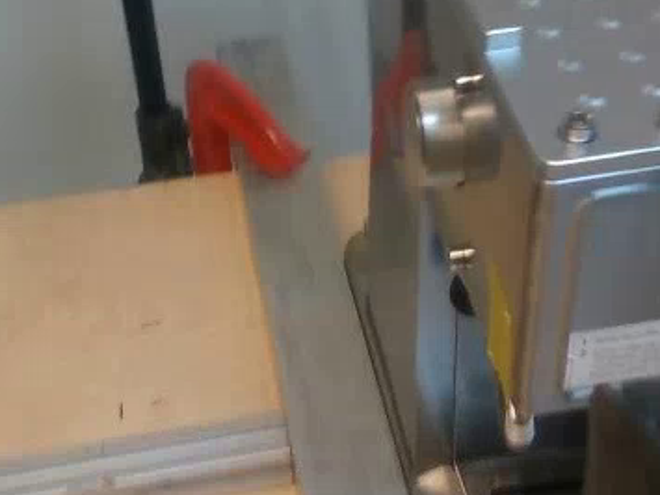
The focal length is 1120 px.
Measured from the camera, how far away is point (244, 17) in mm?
1284

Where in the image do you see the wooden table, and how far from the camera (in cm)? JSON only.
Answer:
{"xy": [66, 296], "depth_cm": 72.2}

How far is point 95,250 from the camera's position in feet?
2.476

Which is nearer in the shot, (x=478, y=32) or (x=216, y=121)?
(x=478, y=32)

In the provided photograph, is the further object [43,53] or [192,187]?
[43,53]

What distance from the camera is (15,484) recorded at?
59.2 cm

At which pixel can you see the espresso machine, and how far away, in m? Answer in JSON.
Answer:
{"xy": [601, 15], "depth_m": 0.325}

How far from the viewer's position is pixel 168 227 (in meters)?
0.768

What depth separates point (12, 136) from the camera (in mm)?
1376

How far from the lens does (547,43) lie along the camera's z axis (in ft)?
1.043

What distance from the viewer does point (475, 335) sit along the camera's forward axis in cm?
49.6

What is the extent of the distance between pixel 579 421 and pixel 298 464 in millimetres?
137

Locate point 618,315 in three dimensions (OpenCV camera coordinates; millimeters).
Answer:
(79, 19, 321)

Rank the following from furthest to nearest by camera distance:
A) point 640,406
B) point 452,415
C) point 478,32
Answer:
point 452,415 → point 478,32 → point 640,406

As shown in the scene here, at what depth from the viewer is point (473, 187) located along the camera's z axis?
35.9cm

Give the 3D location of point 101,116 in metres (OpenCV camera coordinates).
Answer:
(-0.282, -0.162, 1.376)

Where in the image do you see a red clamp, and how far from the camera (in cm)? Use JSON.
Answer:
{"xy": [240, 118], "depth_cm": 74.0}

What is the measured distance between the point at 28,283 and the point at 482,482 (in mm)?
342

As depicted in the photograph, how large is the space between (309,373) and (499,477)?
11.3 cm

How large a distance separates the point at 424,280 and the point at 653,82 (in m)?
0.186
